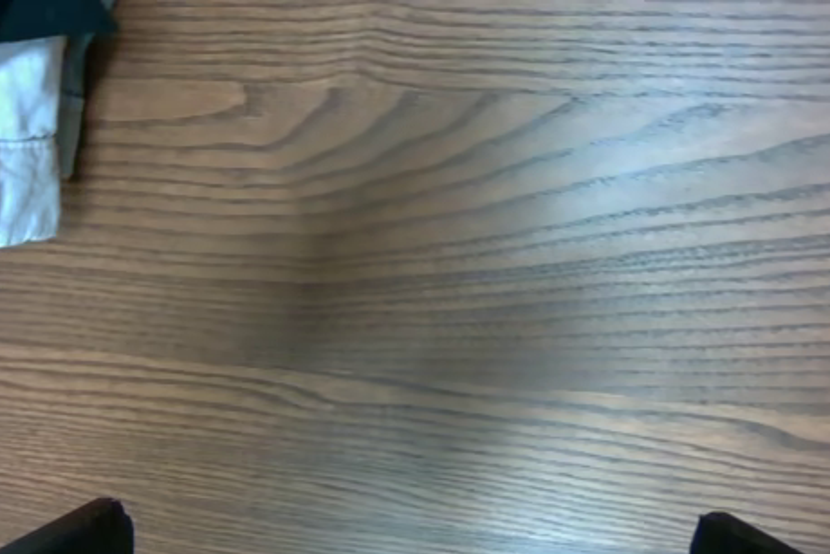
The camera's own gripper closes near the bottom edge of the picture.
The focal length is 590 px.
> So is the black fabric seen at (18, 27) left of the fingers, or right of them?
left
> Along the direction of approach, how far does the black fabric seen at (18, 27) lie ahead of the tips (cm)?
12.6 centimeters
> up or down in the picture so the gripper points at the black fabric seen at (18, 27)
up
